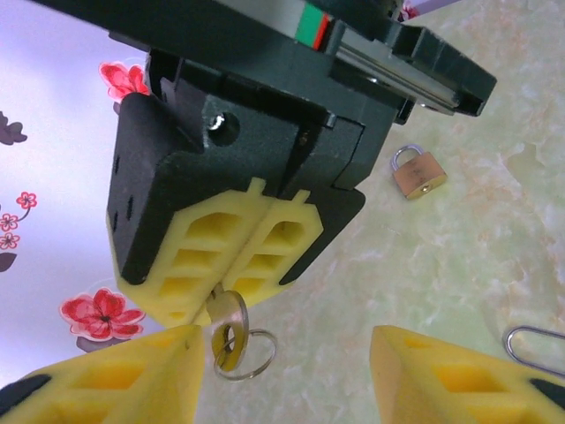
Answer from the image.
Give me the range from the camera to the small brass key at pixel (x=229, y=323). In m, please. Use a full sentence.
The depth of the small brass key at pixel (x=229, y=323) is 0.091 m.
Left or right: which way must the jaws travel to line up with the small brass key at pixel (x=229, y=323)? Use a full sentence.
To line up with the small brass key at pixel (x=229, y=323), the gripper must shift left.
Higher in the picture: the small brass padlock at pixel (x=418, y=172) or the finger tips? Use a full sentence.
The small brass padlock at pixel (x=418, y=172) is higher in the picture.
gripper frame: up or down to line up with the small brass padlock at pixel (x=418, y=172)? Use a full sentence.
For pointing at the small brass padlock at pixel (x=418, y=172), the required vertical shift in the end effector's frame is down.
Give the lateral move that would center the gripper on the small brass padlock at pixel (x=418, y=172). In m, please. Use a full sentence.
The side-to-side move that centers the gripper on the small brass padlock at pixel (x=418, y=172) is 0.144 m right.
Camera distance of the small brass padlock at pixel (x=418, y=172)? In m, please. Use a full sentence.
The depth at the small brass padlock at pixel (x=418, y=172) is 0.385 m.
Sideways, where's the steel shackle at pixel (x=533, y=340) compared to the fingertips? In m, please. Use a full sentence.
The lateral shift required before the jaws line up with the steel shackle at pixel (x=533, y=340) is 0.192 m right.
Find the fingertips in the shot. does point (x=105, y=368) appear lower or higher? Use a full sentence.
In the shot, point (x=105, y=368) appears lower than the fingertips.
